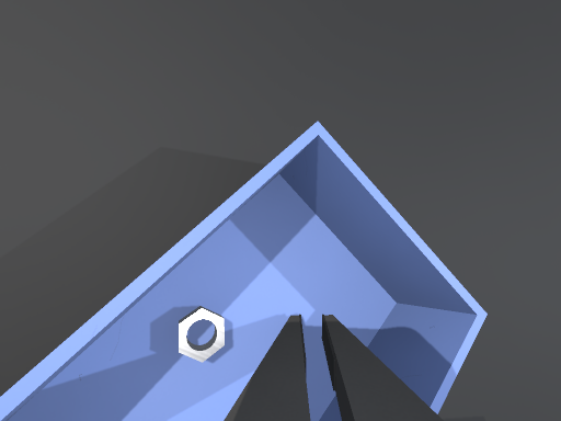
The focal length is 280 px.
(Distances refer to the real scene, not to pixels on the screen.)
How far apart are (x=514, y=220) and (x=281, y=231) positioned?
5.22 inches

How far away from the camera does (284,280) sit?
100 mm

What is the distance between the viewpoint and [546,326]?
0.142m

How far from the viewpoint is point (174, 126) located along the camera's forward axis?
0.332 feet

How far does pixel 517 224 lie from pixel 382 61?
4.38 inches

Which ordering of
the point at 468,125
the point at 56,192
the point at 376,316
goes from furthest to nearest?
the point at 468,125 > the point at 376,316 > the point at 56,192

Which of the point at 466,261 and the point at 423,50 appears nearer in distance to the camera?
the point at 466,261

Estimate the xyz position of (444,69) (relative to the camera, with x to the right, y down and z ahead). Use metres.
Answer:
(0.091, -0.078, 0.156)

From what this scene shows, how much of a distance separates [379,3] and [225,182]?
0.132 meters

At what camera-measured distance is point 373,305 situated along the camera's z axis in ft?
0.359

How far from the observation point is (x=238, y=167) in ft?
0.347

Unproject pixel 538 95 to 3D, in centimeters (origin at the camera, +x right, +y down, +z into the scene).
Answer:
(16.6, -7.4, 18.2)

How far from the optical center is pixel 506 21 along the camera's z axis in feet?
0.614

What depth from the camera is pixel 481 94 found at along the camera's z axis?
0.163 metres

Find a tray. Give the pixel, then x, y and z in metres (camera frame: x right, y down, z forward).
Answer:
(255, 286), at (-0.008, 0.026, 0.096)

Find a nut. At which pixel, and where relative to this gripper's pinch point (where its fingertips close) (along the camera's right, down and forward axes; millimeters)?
[207,346], offset (-32, 1, -13)

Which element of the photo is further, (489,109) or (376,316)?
(489,109)

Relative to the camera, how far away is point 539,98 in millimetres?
181

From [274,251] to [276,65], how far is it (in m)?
0.079
